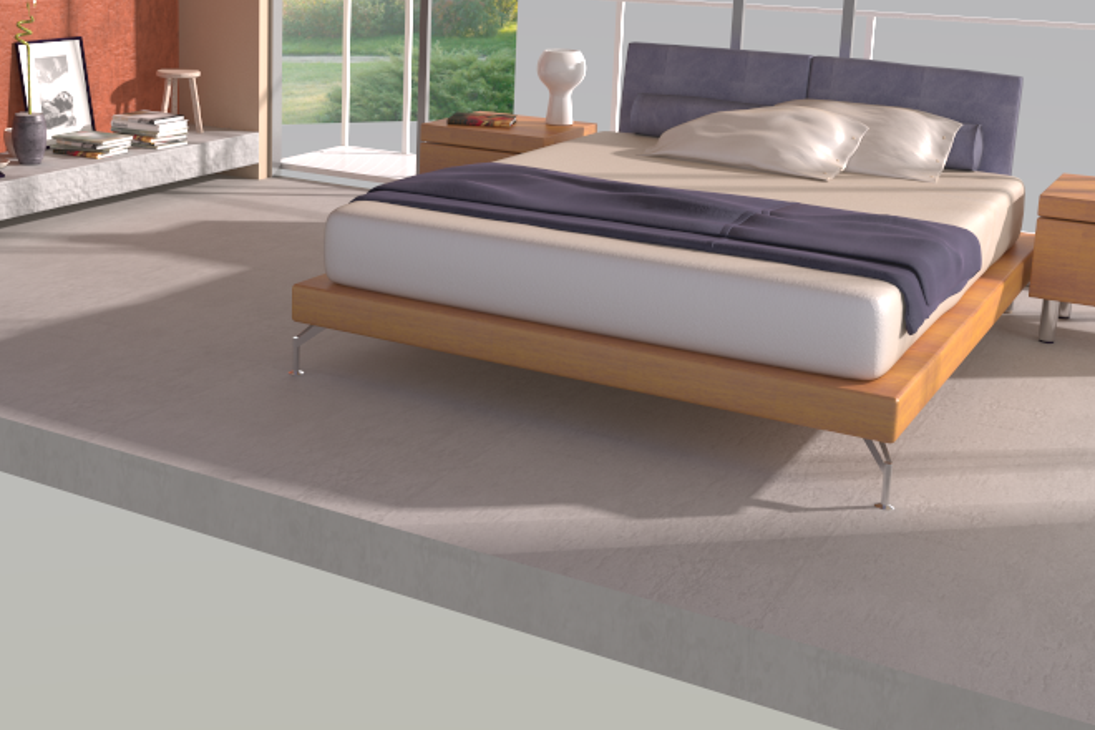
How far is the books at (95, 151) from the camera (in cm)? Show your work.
Edge pixels: (49, 150), (128, 151)
Real size ~ 40.0 cm
Size in pixels = sqrt((128 - 49)**2 + (151 - 150)**2) = 79 px
Focal length ~ 1470 px
Distance = focal length * real size / size in pixels = 1470 * 40.0 / 79 = 744.3 cm
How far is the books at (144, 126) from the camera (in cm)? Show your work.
Edge pixels: (110, 124), (187, 125)
Real size ~ 40.5 cm
Size in pixels = sqrt((187 - 110)**2 + (125 - 124)**2) = 77 px
Distance = focal length * real size / size in pixels = 1470 * 40.5 / 77 = 773.2 cm
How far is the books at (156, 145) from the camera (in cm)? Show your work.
Edge pixels: (132, 146), (188, 143)
Real size ~ 29.7 cm
Size in pixels = sqrt((188 - 132)**2 + (146 - 143)**2) = 56 px
Distance = focal length * real size / size in pixels = 1470 * 29.7 / 56 = 779.6 cm
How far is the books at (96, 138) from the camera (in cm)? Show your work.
Edge pixels: (50, 139), (132, 139)
Real size ~ 41.4 cm
Size in pixels = 132 - 50 = 82 px
Distance = focal length * real size / size in pixels = 1470 * 41.4 / 82 = 742.2 cm
